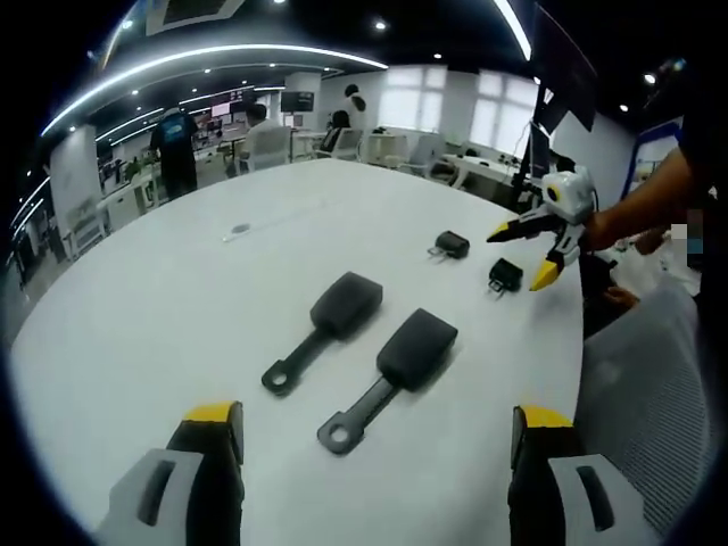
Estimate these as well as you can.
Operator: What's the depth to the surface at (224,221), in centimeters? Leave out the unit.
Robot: 44.4
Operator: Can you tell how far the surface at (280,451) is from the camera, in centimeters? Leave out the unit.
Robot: 14.6
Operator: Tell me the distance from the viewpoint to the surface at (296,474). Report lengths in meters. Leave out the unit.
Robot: 0.134
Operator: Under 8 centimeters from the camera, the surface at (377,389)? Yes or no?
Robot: No
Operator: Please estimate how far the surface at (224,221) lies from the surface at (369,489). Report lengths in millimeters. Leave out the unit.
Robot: 542
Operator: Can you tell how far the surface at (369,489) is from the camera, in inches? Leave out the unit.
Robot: 5.2
